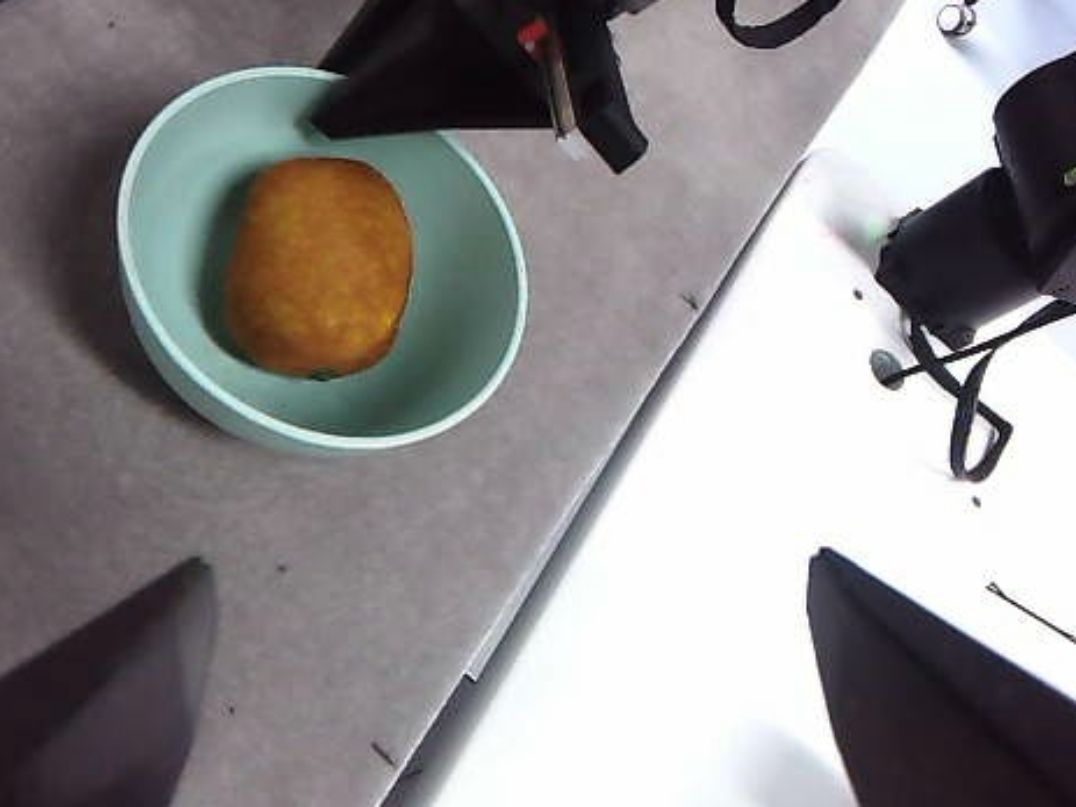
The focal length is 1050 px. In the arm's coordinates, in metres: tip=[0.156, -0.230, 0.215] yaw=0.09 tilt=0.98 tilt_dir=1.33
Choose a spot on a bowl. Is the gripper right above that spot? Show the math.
Bowl: at (196, 163)
Where the gripper would land: (192, 798)
Offset right in the image ≈ -0.033 m
Offset up in the image ≈ 0.170 m
Image right, in the arm's axes = (cos(yaw), sin(yaw)) = (cos(0.09), sin(0.09)) = (0.996, 0.090)
Image up, in the arm's axes = (-sin(yaw), cos(yaw)) = (-0.090, 0.996)
Move = offset right × image right + offset up × image up = -0.033 × (0.996, 0.090) + 0.170 × (-0.090, 0.996) = (-0.048, 0.166) m
Target = tip + move = (0.156, -0.230) + (-0.048, 0.166) = (0.108, -0.064) m
Length of the move = √((-0.048)² + 0.166²) = 0.173 m
Lined up (within 0.02 m)? 0.173 ≥ 0.02, so no
